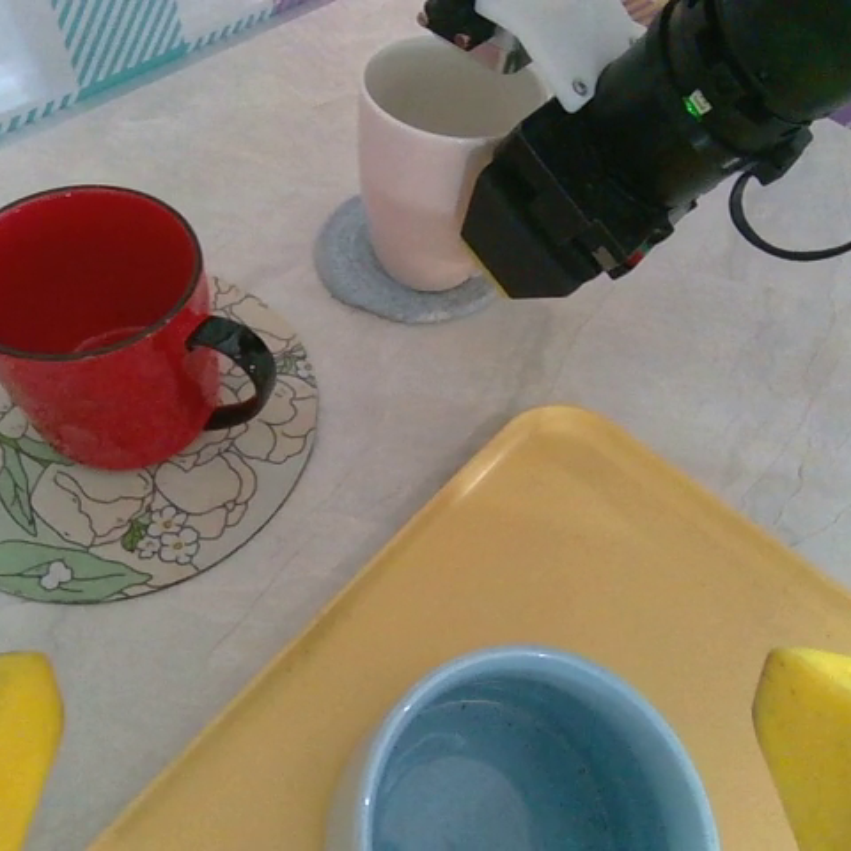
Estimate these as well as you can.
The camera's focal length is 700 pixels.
> In order to align with the grey coaster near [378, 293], should the arm translate left or right?
left
> Ignoring left-right and up-down, how far ahead of the fingers along the tool axis is the grey coaster?
29.5 cm
